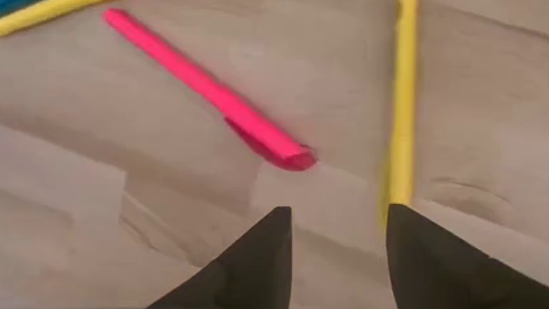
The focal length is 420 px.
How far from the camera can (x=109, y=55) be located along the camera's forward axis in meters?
0.243

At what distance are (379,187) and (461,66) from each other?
0.237ft

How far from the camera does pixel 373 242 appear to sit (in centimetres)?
22.9

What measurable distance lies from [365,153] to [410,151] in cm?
2.4

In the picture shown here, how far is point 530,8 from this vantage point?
177 mm

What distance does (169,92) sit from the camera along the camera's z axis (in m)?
0.239

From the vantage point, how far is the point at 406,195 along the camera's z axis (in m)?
0.208

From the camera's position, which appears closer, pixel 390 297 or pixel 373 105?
pixel 373 105

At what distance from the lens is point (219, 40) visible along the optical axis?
0.222 metres

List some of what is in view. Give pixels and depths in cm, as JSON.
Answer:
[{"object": "yellow marker", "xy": [404, 83], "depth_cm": 19.4}, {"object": "pink marker", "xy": [209, 90], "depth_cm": 22.4}]

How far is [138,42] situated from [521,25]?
0.622 feet

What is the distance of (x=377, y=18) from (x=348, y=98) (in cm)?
4.0

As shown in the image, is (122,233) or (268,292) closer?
(268,292)

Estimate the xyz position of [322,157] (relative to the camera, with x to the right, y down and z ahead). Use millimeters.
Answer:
(26, 2, 224)

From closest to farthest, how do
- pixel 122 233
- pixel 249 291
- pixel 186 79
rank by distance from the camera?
pixel 249 291
pixel 186 79
pixel 122 233

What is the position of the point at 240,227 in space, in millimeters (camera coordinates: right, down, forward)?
(-19, 43, 251)

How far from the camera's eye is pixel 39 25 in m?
0.251

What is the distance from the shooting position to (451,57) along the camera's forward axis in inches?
7.54
